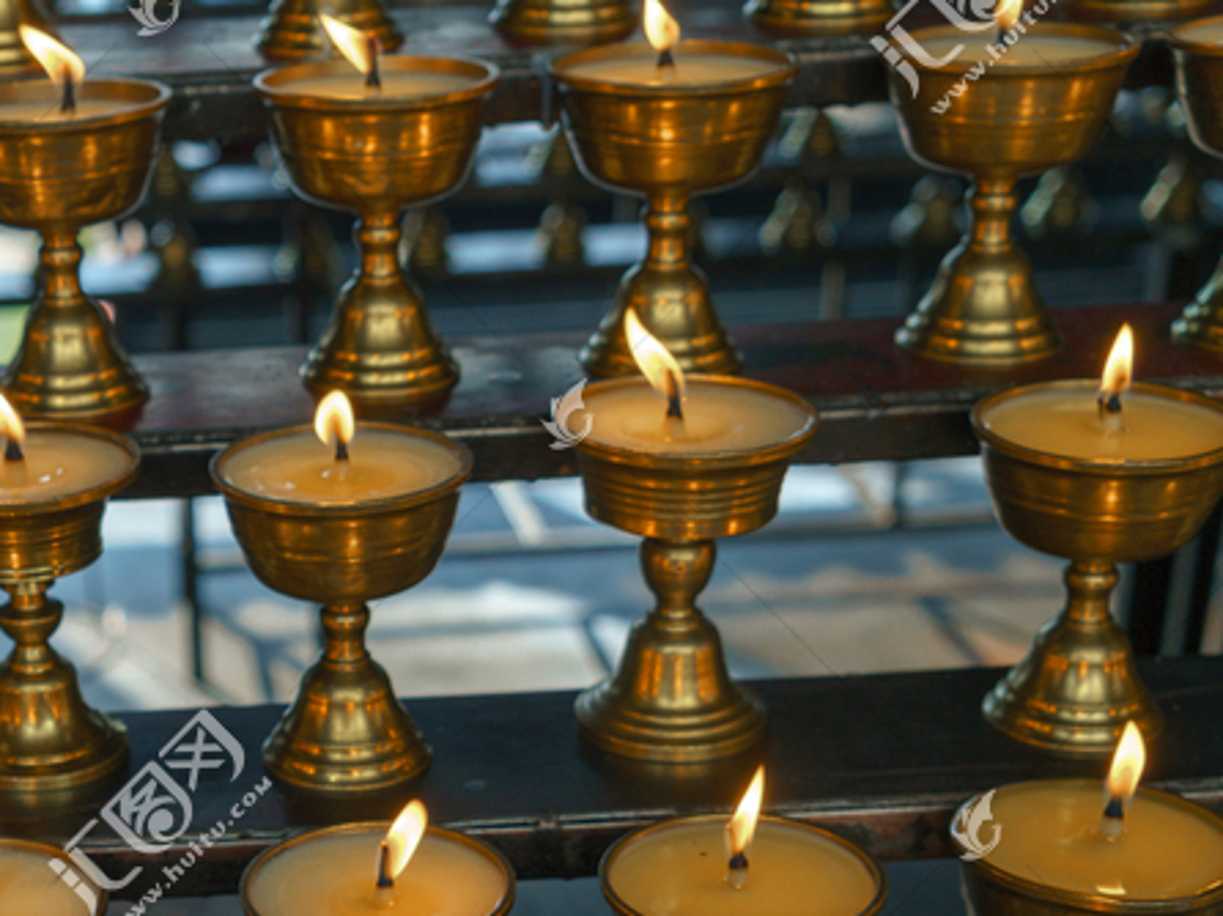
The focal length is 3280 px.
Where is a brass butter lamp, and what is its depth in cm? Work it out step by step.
Pixel: (1095, 541)
Endpoints: (1057, 750), (1128, 333)
Size in the image = sqrt((1128 - 1057)**2 + (750 - 333)**2) = 423 px
True size ~ 10.6 cm
Depth = focal length * true size / size in the image = 3280 * 10.6 / 423 = 82.2 cm
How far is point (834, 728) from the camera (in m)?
0.877
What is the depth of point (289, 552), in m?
0.807
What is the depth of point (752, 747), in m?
0.865
